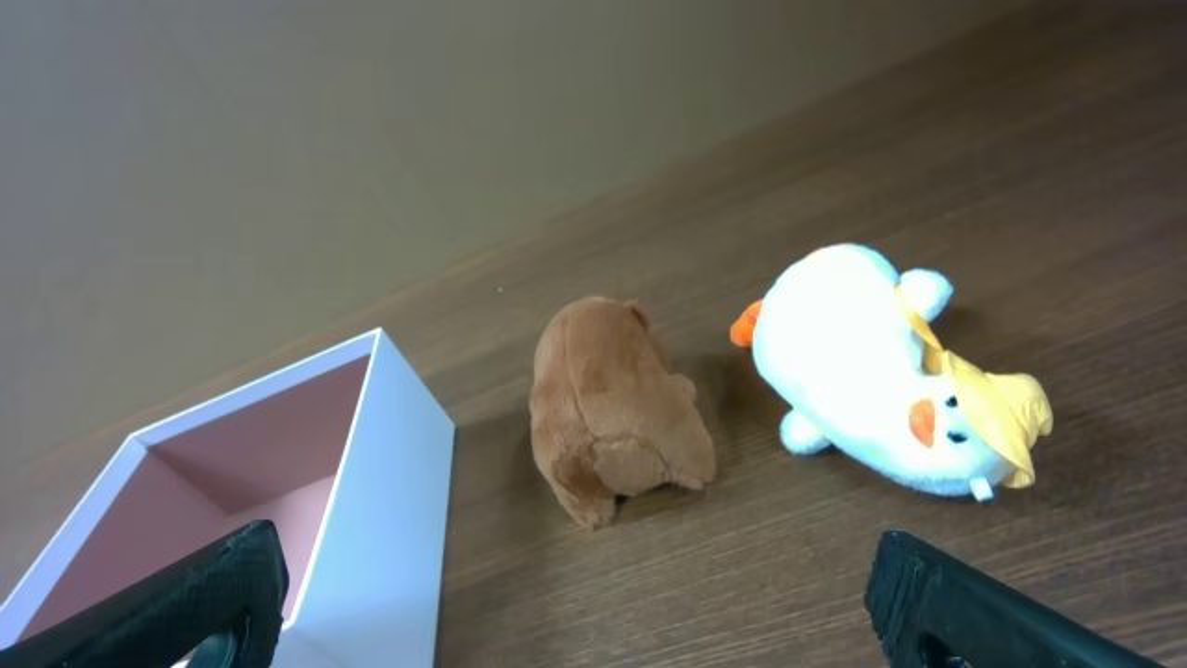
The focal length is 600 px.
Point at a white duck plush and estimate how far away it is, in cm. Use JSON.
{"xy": [937, 420], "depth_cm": 22.7}
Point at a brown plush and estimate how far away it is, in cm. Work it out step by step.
Location: (620, 435)
Edges: (570, 305), (641, 493)
Size in the image = sqrt((641 - 570)**2 + (493 - 305)**2) = 201 px
Real size ~ 9.5 cm
Depth = focal length * real size / size in the image = 600 * 9.5 / 201 = 28.4 cm
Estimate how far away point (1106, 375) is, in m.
0.255
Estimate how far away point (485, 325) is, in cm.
49.5
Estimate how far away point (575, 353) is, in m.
0.274
